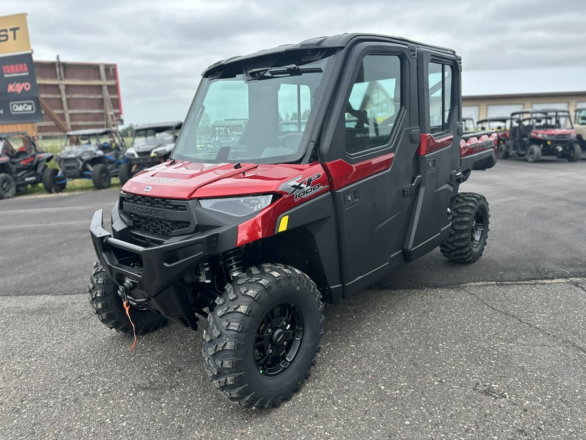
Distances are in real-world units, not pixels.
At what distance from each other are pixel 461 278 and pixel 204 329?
277 cm

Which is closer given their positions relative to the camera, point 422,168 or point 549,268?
point 422,168

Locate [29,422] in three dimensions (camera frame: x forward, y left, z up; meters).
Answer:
(2.57, 1.61, -1.24)

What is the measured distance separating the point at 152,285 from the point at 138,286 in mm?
268

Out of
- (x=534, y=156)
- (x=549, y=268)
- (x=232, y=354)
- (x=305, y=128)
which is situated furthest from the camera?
(x=534, y=156)

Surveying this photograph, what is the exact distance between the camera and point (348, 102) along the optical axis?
2.90 meters

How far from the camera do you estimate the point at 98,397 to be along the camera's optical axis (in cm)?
278

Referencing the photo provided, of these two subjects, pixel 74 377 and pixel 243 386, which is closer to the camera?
pixel 243 386

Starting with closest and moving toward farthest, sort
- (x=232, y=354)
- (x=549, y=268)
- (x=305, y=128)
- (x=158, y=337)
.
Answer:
(x=232, y=354)
(x=305, y=128)
(x=158, y=337)
(x=549, y=268)

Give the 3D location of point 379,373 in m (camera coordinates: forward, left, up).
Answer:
(2.90, -0.60, -1.06)

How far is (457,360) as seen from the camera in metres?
3.02

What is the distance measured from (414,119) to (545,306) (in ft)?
6.84

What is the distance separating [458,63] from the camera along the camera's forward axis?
426cm

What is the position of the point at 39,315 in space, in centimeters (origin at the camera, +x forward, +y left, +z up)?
(410, 248, -93)

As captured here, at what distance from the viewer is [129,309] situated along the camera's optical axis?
11.4ft

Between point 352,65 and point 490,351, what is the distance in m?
2.31

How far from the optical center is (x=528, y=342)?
127 inches

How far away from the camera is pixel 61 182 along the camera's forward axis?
13.8 meters

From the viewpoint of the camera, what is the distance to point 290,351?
2797mm

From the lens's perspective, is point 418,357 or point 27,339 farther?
point 27,339

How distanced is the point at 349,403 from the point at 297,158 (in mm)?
1589

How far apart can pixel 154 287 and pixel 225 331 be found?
48cm

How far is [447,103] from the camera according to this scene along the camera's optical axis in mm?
4105
